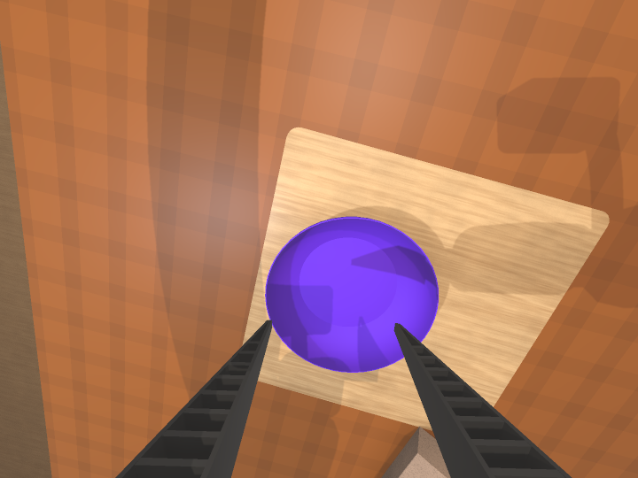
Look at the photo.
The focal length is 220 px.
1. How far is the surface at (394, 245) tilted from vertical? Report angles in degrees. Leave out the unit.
50
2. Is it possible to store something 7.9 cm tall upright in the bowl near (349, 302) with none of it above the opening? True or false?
False
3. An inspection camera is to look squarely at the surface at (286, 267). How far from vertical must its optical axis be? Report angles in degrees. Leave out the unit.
44
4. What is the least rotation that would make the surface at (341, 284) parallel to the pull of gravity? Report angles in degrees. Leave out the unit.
90
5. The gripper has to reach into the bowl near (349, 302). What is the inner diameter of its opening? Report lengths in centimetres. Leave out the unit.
15.5
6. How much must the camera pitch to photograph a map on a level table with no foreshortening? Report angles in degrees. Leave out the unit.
15
